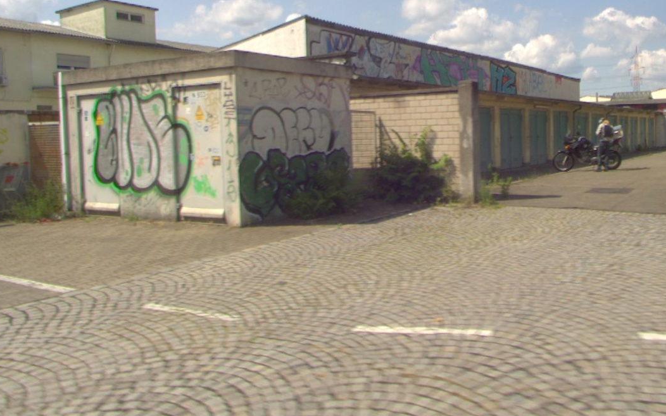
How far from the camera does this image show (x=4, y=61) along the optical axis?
117ft

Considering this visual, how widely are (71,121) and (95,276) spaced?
20.5 feet

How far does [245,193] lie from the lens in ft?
33.4

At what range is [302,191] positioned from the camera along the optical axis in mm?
10978

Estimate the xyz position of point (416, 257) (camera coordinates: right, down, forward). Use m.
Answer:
(1.02, 0.58, 7.57)

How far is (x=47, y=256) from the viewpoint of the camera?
28.5 ft

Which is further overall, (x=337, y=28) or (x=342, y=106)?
(x=337, y=28)

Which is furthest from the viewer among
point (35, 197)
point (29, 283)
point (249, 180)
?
point (35, 197)

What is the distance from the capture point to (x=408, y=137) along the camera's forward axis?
12691 millimetres

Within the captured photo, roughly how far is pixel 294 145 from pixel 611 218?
547 centimetres

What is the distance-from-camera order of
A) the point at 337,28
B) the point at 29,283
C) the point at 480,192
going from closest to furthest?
the point at 29,283
the point at 480,192
the point at 337,28

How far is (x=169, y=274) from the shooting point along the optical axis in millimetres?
7286

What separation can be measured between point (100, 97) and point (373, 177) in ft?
17.6

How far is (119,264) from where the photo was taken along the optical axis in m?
7.94

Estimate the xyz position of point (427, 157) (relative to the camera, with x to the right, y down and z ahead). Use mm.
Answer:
(1913, -983, 12422)

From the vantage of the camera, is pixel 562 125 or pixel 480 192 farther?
pixel 562 125

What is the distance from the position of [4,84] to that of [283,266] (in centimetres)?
3359

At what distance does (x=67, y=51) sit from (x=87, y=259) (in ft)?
110

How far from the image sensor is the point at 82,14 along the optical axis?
4153 centimetres

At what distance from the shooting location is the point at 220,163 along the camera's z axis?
1038 cm

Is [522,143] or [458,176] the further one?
[522,143]

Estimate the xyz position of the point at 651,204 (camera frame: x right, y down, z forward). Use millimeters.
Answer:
(5726, -47, 10565)

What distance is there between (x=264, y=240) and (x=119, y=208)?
4180 mm
